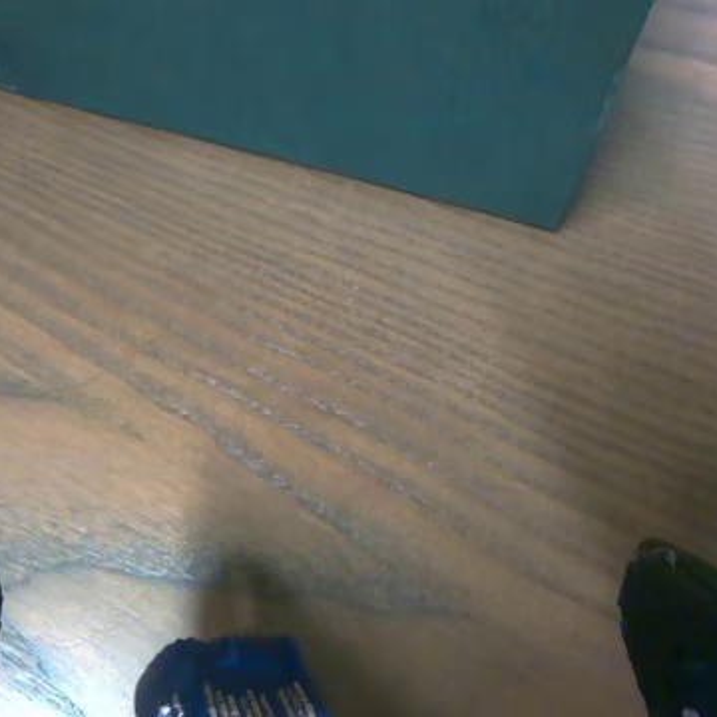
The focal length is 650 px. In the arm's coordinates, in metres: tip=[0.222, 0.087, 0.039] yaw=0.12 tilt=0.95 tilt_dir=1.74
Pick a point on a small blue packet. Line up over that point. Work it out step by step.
Small blue packet: at (234, 676)
Where the gripper would land: (320, 634)
Gap right in the image: about -0.015 m
Gap up in the image: about -0.009 m
Image right, in the arm's axes = (cos(yaw), sin(yaw)) = (cos(0.12), sin(0.12)) = (0.993, 0.120)
Image up, in the arm's axes = (-sin(yaw), cos(yaw)) = (-0.120, 0.993)
Move = gap right * image right + gap up * image up = -0.015 * (0.993, 0.120) + (-0.009) * (-0.120, 0.993) = (-0.014, -0.011) m
New position = tip + move = (0.222, 0.087) + (-0.014, -0.011) = (0.208, 0.076) m
Length of the move = sqrt((-0.014)^2 + (-0.011)^2) = 0.018 m
Lined up before moving (within 0.02 m)? 0.018 < 0.02, so yes
